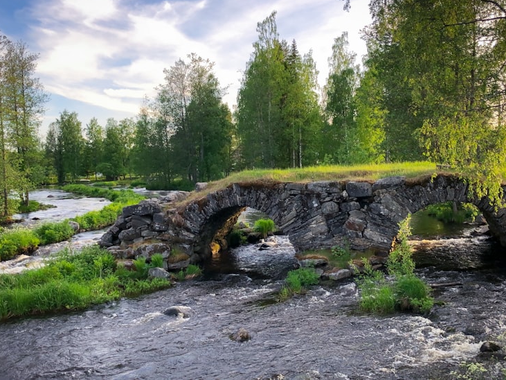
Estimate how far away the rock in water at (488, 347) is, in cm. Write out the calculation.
Opposite edges: (479, 347), (500, 347)
Actual size ≈ 38.3 cm
Size in the image = 500 - 479 = 21 px
Focal length ≈ 400 px
Depth = focal length · actual size / size in the image = 400 · 38.3 / 21 = 729.5 cm
